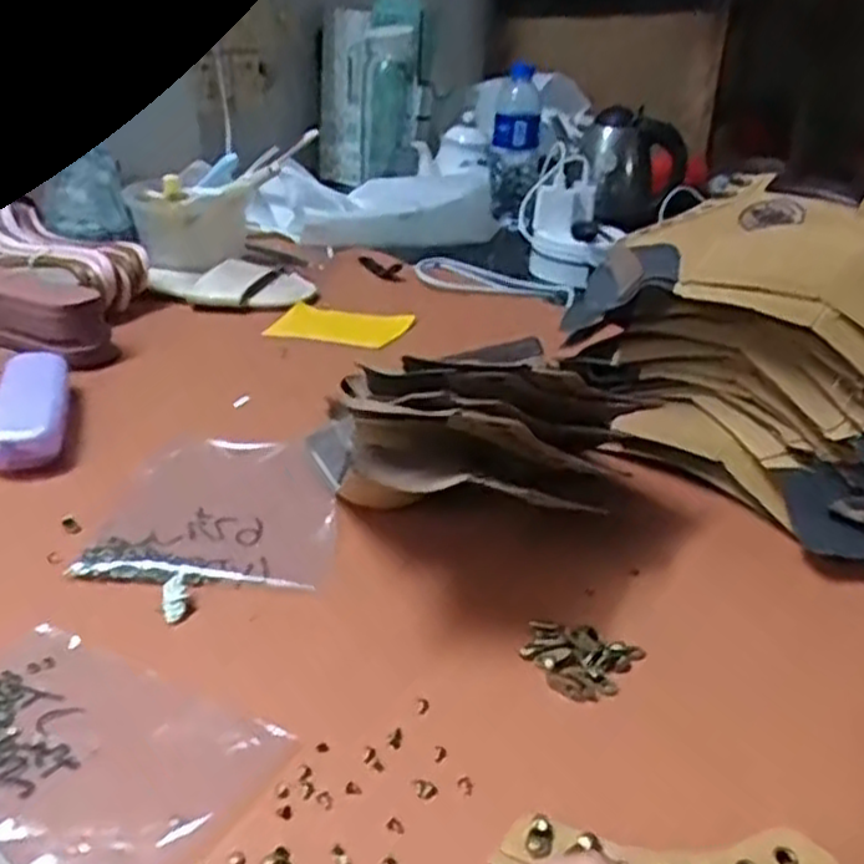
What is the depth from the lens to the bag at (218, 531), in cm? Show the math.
Edges: (67, 568), (335, 500)
Actual size across the line of sight ≈ 16.4 cm
Size in pixels = √((335 - 67)² + (568 - 500)²) = 276 px
Focal length ≈ 880 px
Depth = focal length × actual size / size in pixels = 880 × 16.4 / 276 = 52.3 cm
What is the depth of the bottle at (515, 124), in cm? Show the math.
Edges: (525, 61), (511, 168)
Actual size across the line of sight ≈ 14.5 cm
Size in pixels = √((525 - 511)² + (168 - 61)²) = 108 px
Depth = focal length × actual size / size in pixels = 880 × 14.5 / 108 = 118.1 cm
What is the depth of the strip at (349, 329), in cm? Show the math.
Edges: (277, 319), (405, 333)
Actual size across the line of sight ≈ 11.7 cm
Size in pixels = √((405 - 277)² + (333 - 319)²) = 129 px
Depth = focal length × actual size / size in pixels = 880 × 11.7 / 129 = 79.8 cm
